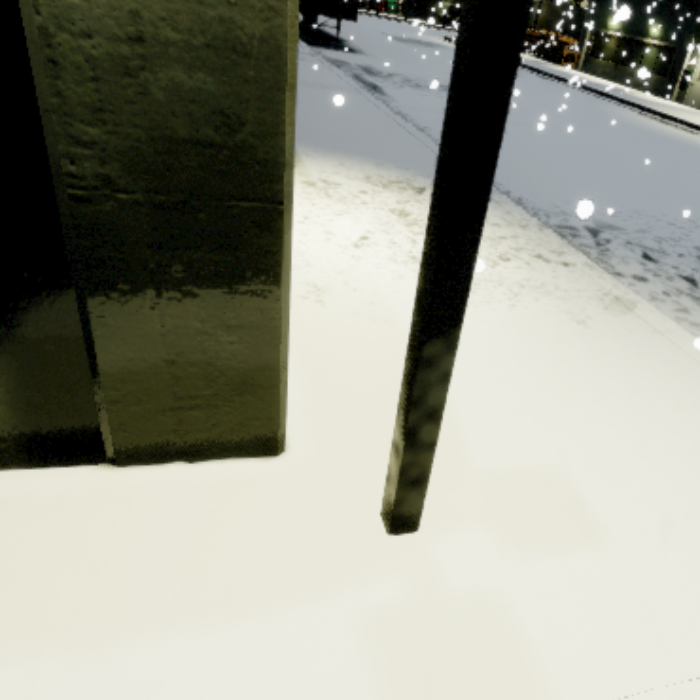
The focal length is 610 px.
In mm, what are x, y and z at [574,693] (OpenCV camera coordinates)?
(1022, 1572, 2458)

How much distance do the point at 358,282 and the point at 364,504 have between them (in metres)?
3.29

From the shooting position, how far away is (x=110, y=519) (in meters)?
3.24

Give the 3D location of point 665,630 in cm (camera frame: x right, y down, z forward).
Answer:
(163, 145, 277)

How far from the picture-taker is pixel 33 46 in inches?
105

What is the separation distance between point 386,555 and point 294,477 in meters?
0.79

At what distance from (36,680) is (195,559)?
0.82 metres

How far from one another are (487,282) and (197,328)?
4.26m

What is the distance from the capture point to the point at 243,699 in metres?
2.39

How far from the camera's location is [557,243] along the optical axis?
329 inches

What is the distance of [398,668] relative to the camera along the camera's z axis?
8.30 feet

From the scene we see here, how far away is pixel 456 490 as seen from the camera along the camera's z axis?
366 cm

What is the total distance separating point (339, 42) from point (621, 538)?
35.0m

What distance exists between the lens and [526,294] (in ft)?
21.9

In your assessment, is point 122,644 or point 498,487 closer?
point 122,644

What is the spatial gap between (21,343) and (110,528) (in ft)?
3.42

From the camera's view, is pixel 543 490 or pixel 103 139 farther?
pixel 543 490

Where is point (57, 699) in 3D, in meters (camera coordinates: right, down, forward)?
(-1.14, 1.38, 2.38)

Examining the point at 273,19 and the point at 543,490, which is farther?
the point at 543,490

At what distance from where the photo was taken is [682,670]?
101 inches

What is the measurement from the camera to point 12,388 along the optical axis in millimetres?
3491

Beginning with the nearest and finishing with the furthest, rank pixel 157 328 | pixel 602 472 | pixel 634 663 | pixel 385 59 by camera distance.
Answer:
pixel 634 663 → pixel 157 328 → pixel 602 472 → pixel 385 59

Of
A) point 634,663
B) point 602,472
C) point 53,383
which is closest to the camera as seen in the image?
point 634,663
